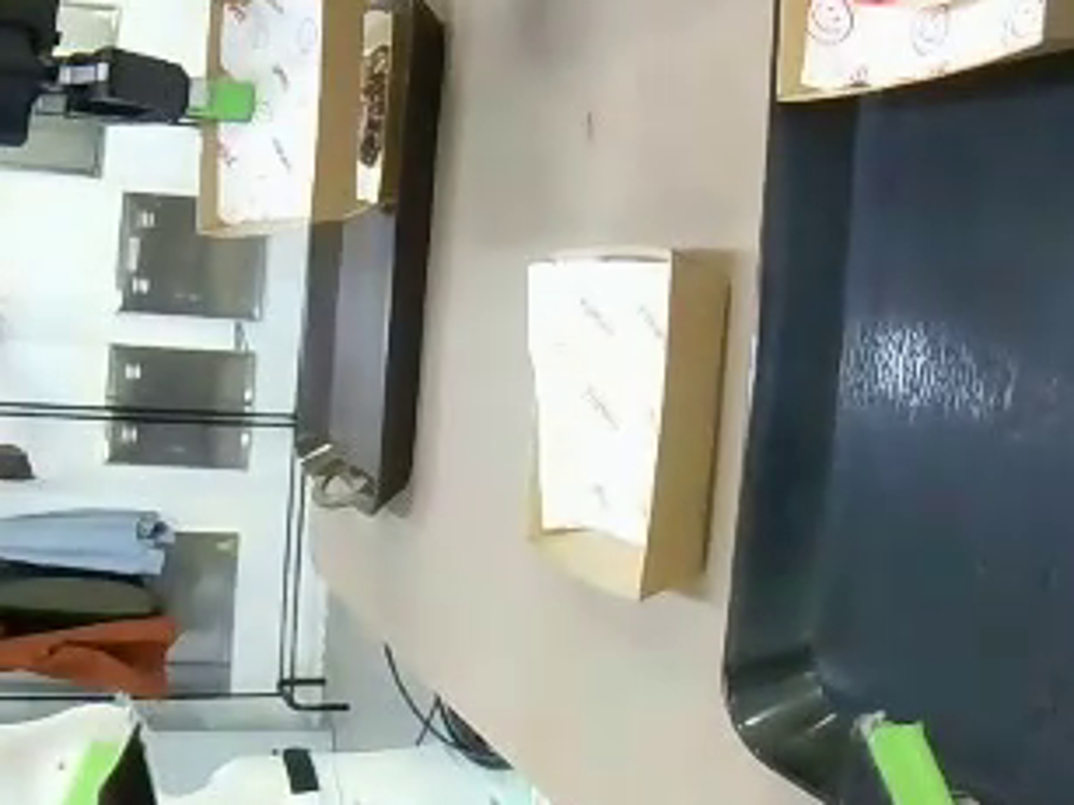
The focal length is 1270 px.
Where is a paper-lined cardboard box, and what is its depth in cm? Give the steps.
Pixel: (627, 323)
Endpoints: (627, 250), (627, 596)
Apparent size = 596 - 250 = 346 px
Real size ≈ 14.9 cm
Distance = focal length * real size / apparent size = 1270 * 14.9 / 346 = 54.7 cm
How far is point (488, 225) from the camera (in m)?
0.766
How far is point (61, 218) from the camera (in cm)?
384.6
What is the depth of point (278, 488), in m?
4.188
